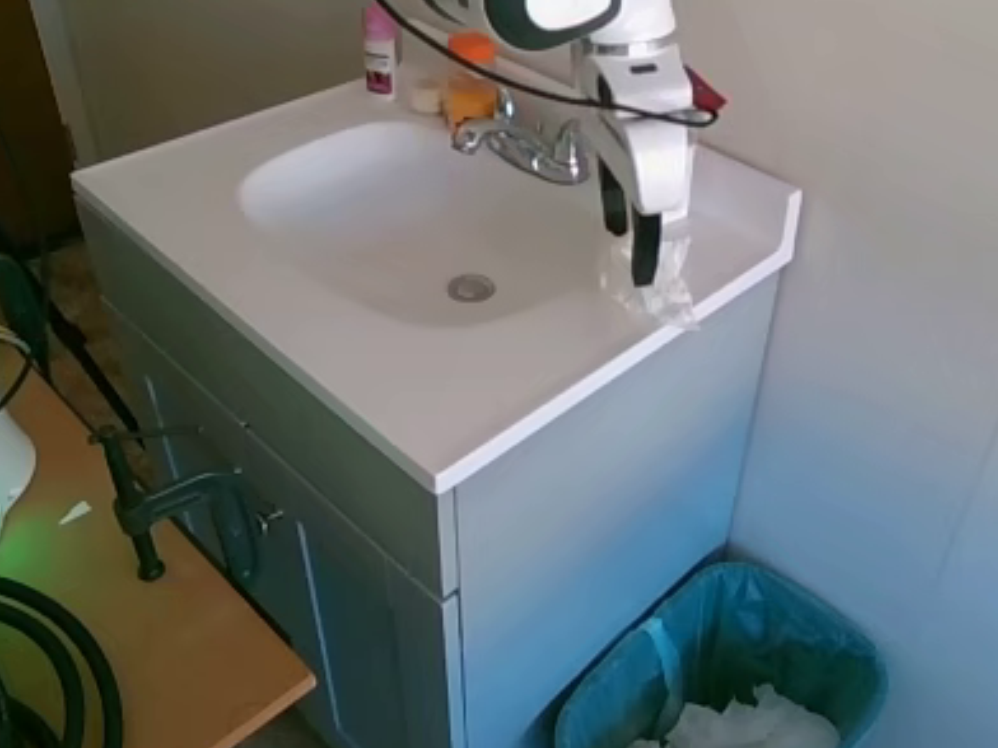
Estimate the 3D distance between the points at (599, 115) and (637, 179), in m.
0.12
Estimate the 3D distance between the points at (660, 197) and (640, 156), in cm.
3.8
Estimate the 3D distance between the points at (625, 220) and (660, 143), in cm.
18.9
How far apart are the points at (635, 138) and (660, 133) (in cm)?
2.0
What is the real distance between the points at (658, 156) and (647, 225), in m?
0.09
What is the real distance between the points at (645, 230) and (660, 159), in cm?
9.1
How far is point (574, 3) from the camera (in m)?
0.73
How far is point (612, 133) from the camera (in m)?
0.84
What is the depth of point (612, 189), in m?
0.94
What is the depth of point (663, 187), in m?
0.79
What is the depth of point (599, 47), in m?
0.79
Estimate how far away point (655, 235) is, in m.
0.86
